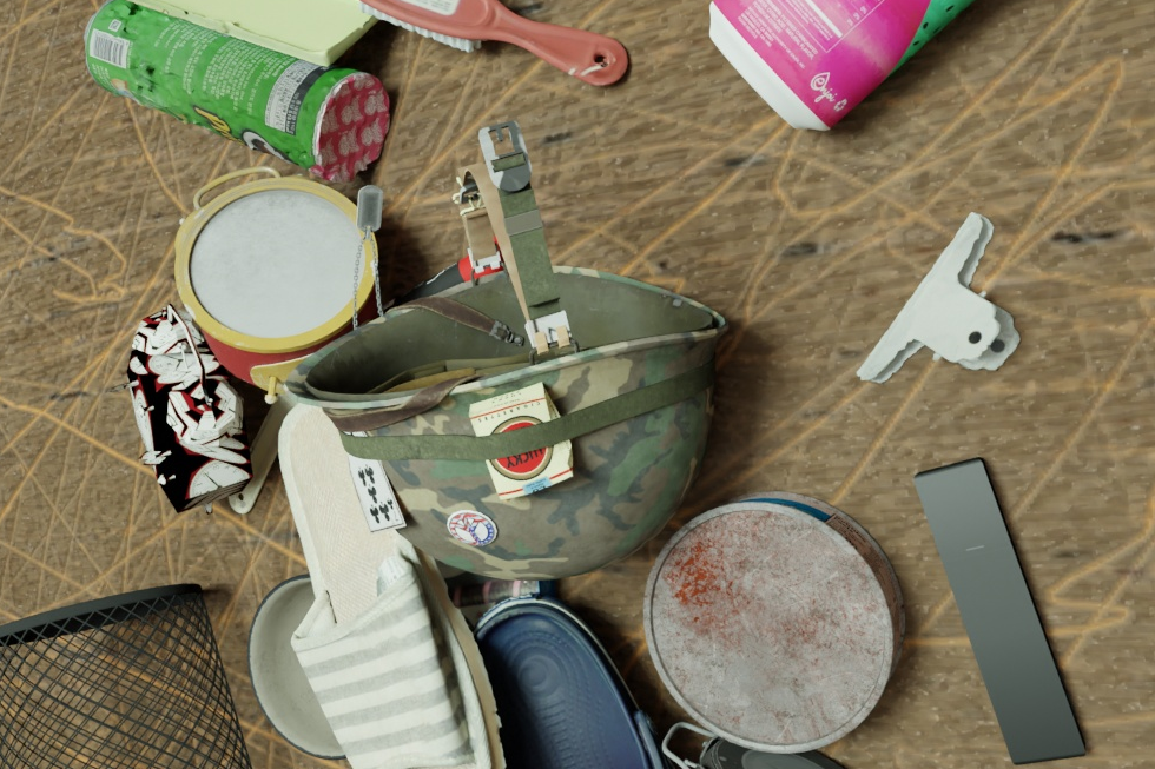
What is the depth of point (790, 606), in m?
0.556
